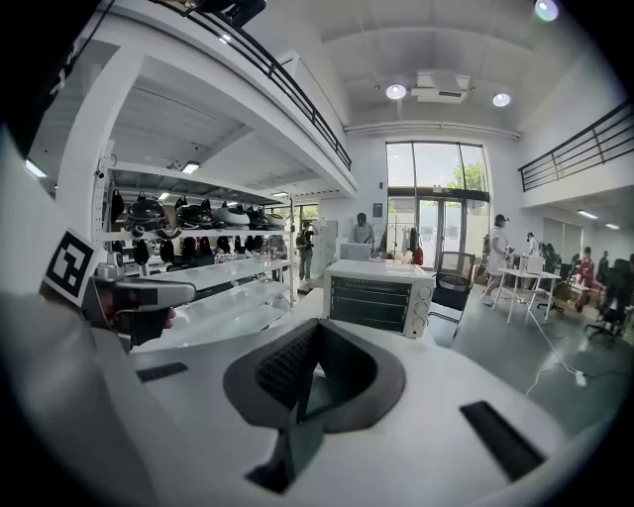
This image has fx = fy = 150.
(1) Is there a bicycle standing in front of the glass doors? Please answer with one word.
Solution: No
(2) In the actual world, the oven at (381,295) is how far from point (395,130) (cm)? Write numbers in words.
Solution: Five hundred ninety-three centimetres
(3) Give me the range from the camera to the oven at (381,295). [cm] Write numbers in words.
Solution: Fifty-seven centimetres
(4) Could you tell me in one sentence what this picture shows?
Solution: A fisheye view from a gripper shows a bright, high-ceilinged workspace with white shelves, a boxy oven-like appliance, a tall glass entrance and several people in the background.
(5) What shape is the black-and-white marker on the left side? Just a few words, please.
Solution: Roughly square
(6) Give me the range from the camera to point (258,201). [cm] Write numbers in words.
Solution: One hundred ninety-nine centimetres
